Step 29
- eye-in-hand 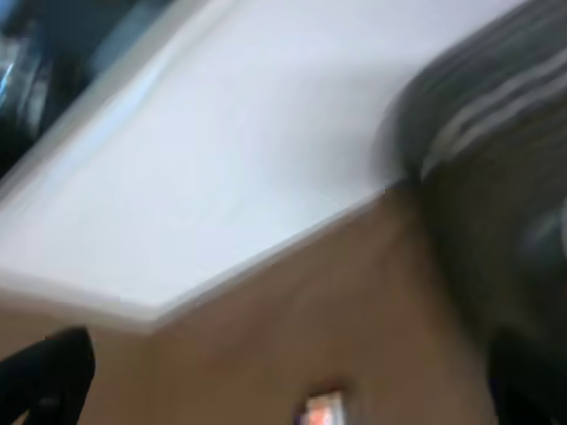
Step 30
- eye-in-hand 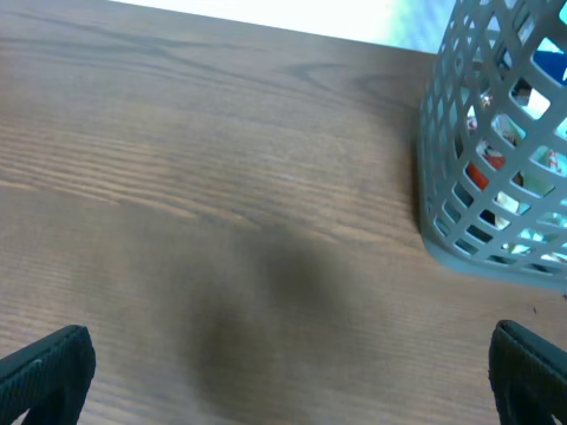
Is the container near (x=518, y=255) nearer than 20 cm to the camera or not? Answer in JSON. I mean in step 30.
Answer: {"value": false}
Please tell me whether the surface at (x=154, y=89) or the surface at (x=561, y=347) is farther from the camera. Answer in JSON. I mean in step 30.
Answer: {"value": "surface at (x=154, y=89)"}
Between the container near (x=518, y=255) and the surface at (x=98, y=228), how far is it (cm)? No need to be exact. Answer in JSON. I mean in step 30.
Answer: {"value_cm": 35}
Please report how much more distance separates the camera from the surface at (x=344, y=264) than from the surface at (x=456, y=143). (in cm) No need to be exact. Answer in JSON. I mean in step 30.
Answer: {"value_cm": 6}
